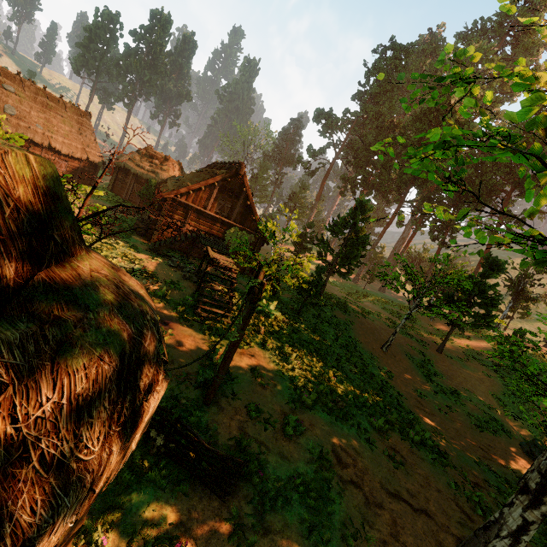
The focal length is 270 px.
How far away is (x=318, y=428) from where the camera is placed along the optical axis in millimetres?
8672

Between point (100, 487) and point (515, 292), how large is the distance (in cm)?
4114

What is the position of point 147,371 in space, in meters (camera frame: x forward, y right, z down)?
(2.09, -0.96, 0.75)

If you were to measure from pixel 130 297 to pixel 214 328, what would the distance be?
393 inches

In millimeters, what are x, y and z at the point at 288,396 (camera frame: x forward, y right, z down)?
(9531, 521, 4274)

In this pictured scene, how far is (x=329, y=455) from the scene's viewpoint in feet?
25.9

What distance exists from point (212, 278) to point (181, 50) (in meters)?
83.1

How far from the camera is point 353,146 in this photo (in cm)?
4591

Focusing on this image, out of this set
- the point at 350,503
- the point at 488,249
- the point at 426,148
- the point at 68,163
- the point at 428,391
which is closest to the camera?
the point at 426,148

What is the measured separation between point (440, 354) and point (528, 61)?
5408 cm

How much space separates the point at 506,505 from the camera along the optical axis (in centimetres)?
630

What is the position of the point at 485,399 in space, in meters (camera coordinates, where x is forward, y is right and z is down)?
(17.53, 13.56, 8.08)

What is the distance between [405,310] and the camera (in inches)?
1300

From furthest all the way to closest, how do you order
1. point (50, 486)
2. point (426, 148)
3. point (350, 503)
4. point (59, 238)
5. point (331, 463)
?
point (331, 463), point (350, 503), point (426, 148), point (59, 238), point (50, 486)

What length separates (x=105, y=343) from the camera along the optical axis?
162 centimetres

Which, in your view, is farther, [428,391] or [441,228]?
[441,228]

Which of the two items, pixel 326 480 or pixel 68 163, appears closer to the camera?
pixel 326 480

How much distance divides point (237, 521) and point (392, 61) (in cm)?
5633

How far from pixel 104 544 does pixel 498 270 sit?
26.2 m

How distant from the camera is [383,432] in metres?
10.2

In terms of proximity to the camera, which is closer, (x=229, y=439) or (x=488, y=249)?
(x=229, y=439)

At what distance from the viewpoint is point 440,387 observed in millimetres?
16828

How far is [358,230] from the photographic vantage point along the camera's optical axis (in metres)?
22.6
